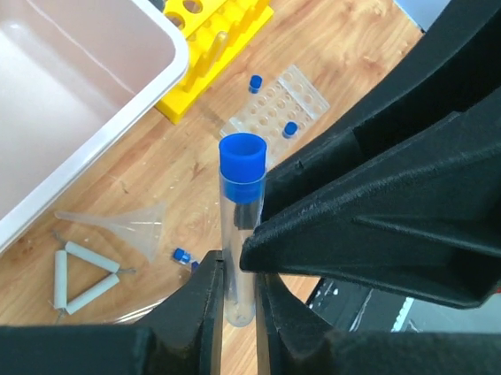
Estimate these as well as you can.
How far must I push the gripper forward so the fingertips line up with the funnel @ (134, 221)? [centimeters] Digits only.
17.3
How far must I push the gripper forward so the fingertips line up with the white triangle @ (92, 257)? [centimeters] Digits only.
12.5
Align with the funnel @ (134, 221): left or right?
left
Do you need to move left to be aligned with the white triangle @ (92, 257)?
yes
